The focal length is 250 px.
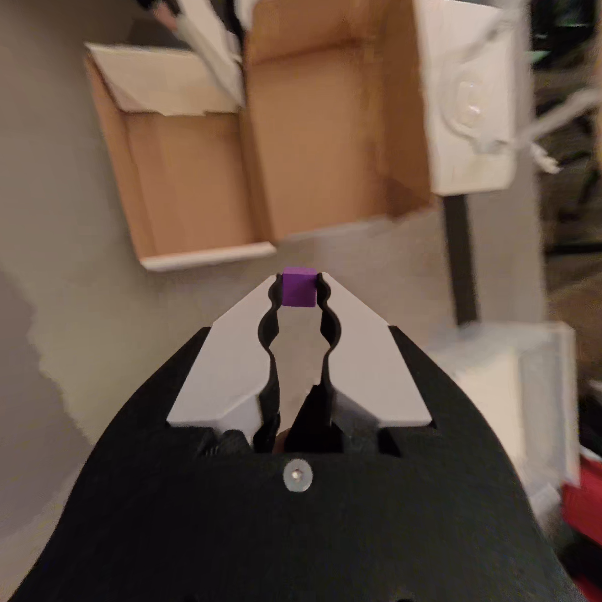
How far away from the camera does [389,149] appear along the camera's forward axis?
0.674 feet

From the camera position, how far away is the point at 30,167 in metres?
0.212

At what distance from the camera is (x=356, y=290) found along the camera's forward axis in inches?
12.42

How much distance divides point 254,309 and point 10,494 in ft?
1.058

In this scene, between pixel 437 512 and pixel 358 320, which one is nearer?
pixel 437 512

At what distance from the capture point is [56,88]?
0.212 m

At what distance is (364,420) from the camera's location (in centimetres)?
6.5

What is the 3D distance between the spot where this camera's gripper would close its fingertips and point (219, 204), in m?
0.158

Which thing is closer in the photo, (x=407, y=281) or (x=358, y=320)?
(x=358, y=320)

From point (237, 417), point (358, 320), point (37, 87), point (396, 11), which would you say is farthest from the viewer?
point (37, 87)

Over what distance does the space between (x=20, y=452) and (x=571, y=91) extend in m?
2.541

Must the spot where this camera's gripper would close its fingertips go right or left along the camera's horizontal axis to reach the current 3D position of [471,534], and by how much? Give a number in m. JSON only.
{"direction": "right", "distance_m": 0.028}

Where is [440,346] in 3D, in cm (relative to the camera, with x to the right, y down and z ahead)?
(19.1, 6.3, 34.7)

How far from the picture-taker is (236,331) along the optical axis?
91mm

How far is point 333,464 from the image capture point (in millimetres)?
51

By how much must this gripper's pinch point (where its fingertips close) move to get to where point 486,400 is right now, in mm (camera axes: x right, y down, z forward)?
(236, 141, 170)

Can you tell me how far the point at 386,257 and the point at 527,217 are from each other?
10.27 inches

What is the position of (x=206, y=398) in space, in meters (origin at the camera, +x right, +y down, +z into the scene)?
(-0.025, 0.026, 0.068)

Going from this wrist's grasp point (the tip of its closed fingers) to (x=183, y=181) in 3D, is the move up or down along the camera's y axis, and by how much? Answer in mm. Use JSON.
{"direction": "up", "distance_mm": 102}

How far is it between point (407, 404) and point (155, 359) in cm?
25.8

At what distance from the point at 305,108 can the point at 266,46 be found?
4.8 centimetres

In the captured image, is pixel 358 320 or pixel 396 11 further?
pixel 396 11

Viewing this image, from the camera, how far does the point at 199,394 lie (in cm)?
6.9

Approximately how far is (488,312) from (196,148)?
0.444m

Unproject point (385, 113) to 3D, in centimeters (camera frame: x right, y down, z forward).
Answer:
(6.8, -15.0, 20.3)

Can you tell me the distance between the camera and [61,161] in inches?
8.56

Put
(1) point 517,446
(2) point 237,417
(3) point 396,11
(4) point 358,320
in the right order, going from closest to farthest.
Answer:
1. (2) point 237,417
2. (4) point 358,320
3. (3) point 396,11
4. (1) point 517,446
